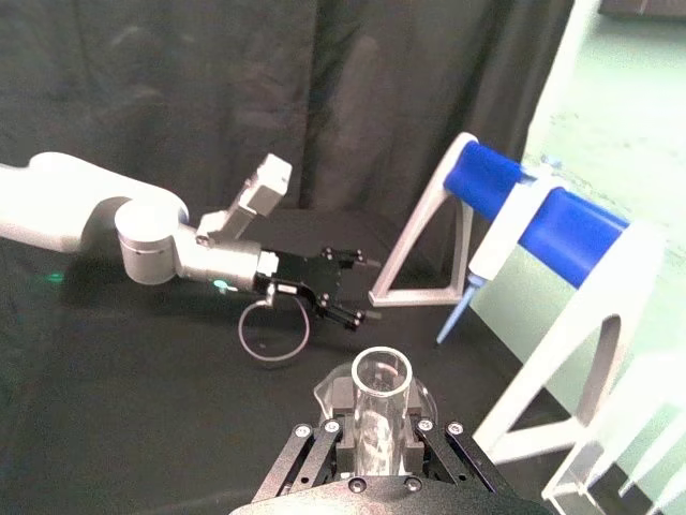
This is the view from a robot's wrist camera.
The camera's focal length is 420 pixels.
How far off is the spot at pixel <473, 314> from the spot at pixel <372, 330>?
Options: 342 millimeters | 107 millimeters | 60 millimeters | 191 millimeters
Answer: 191 millimeters
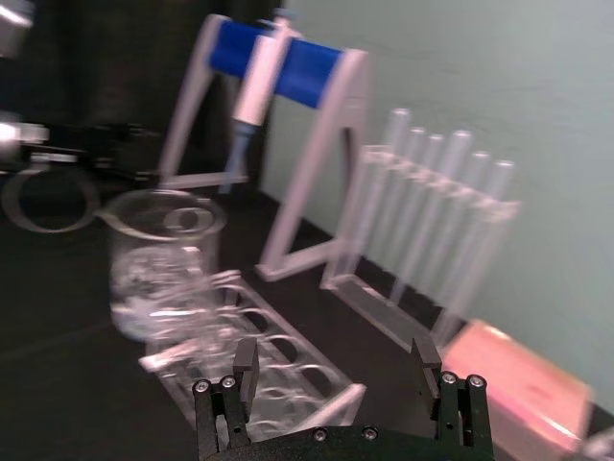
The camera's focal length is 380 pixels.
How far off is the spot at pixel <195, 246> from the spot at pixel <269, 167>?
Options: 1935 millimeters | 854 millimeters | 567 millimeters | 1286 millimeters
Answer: 854 millimeters
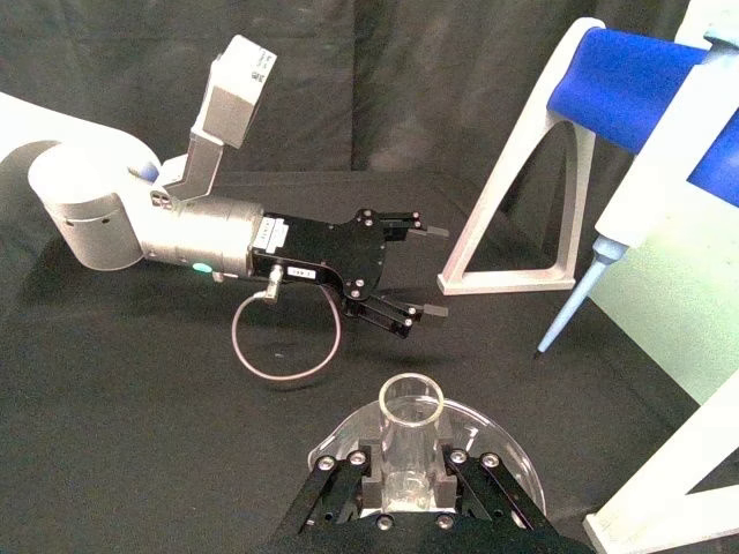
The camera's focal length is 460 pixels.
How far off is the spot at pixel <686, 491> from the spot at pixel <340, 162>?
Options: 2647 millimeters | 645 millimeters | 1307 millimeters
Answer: 645 millimeters
